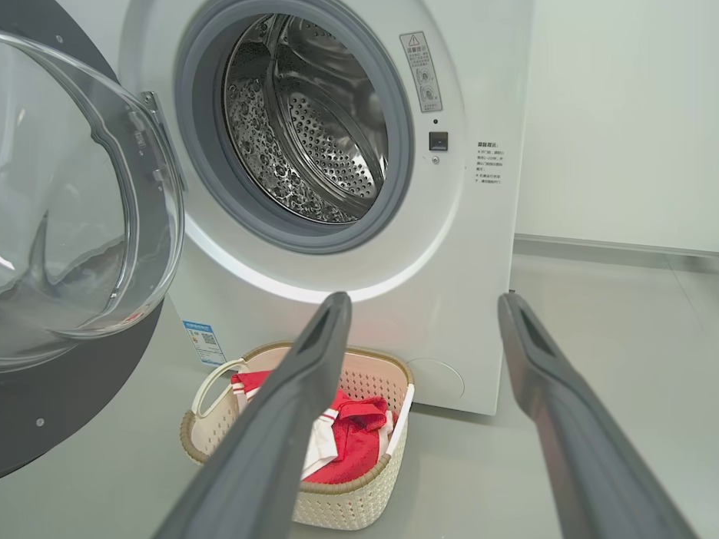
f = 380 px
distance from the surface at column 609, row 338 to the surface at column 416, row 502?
19 in.

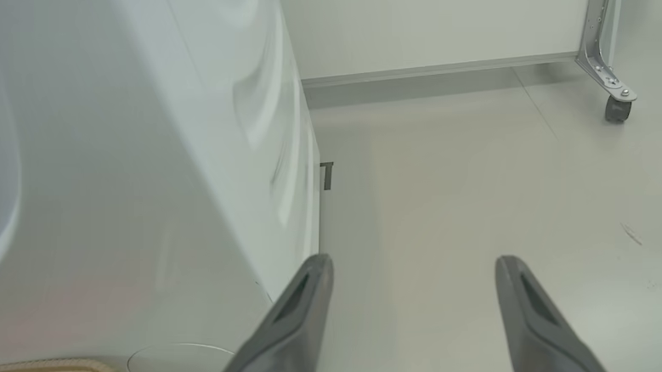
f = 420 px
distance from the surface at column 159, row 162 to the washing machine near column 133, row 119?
1 in.

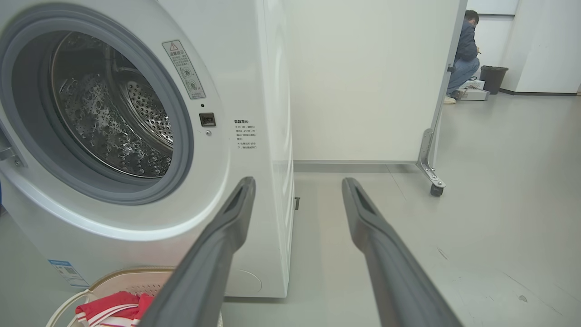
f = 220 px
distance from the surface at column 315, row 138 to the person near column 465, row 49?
72 in.

